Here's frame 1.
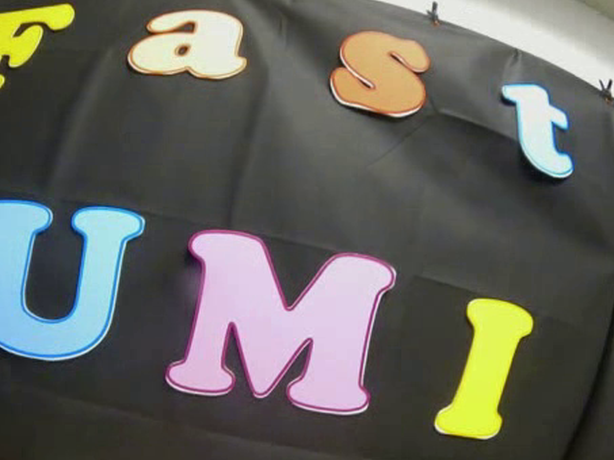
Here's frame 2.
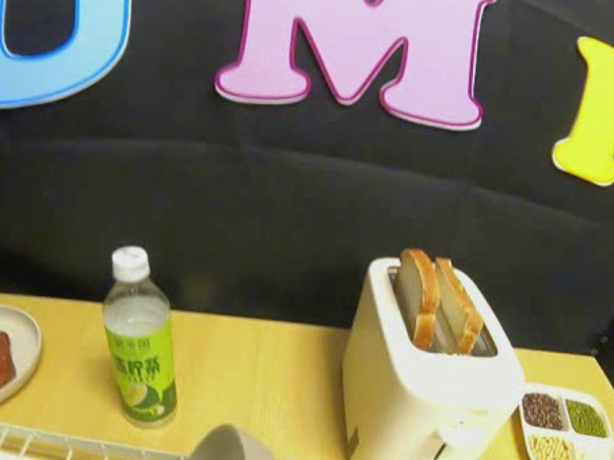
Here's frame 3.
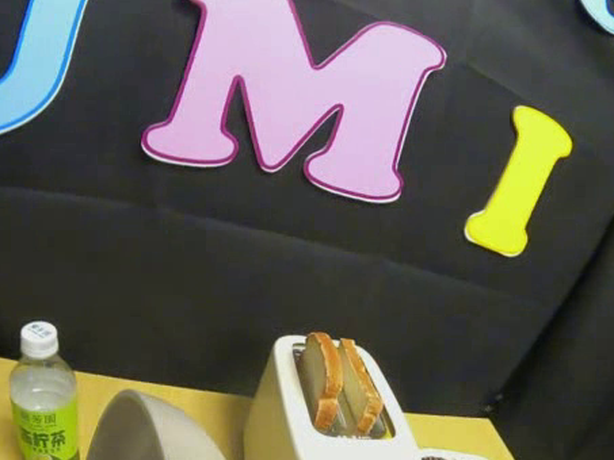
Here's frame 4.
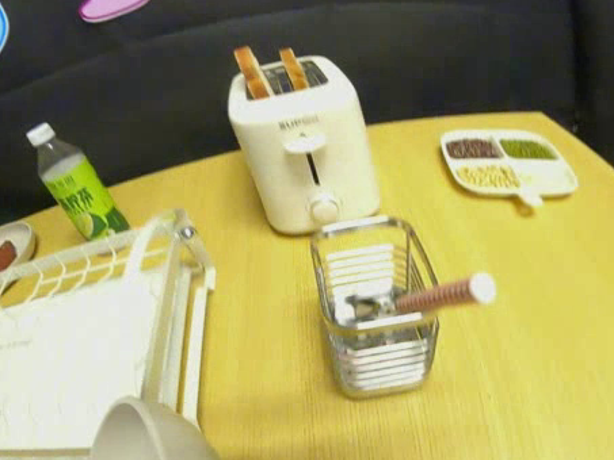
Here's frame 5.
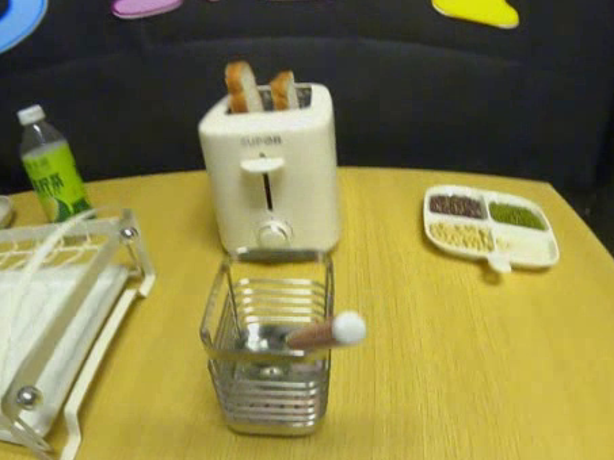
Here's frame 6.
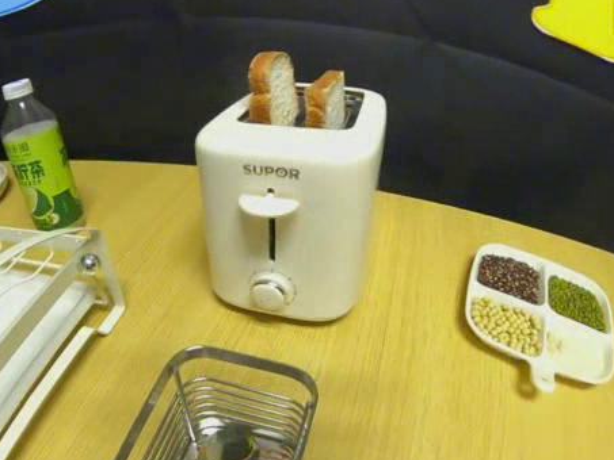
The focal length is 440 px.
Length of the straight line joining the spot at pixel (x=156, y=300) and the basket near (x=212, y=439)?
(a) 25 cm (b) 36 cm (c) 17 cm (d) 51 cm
(c)
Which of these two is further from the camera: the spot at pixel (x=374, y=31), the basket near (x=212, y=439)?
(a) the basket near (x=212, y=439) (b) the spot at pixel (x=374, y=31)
(b)
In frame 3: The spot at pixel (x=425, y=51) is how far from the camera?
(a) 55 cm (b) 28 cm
(a)
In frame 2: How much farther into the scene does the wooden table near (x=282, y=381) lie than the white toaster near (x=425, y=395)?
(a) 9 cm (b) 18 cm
(b)
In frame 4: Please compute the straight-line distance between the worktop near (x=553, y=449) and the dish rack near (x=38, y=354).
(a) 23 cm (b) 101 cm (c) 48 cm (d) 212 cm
(c)
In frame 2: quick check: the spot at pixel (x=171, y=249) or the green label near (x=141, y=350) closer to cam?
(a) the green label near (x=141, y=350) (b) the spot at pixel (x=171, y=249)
(a)
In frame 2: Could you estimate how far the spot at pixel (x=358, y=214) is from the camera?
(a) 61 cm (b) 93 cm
(a)
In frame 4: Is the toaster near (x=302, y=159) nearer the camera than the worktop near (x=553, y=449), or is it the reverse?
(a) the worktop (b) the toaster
(a)
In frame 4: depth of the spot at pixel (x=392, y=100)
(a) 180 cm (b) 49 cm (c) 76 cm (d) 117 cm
(c)
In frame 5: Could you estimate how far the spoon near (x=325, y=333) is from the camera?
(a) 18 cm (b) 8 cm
(a)
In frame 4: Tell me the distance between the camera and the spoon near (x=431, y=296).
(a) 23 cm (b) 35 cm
(a)
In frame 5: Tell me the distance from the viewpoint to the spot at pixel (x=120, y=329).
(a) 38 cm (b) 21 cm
(a)
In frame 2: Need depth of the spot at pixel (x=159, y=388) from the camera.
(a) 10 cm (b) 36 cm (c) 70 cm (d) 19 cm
(b)
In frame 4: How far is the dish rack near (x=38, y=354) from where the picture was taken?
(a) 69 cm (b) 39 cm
(b)
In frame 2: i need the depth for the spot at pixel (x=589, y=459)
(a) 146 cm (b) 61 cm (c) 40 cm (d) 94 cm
(c)
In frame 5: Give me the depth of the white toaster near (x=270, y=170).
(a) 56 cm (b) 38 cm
(b)
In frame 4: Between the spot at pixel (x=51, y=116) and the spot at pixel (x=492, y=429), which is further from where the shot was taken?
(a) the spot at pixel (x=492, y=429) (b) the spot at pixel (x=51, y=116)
(b)
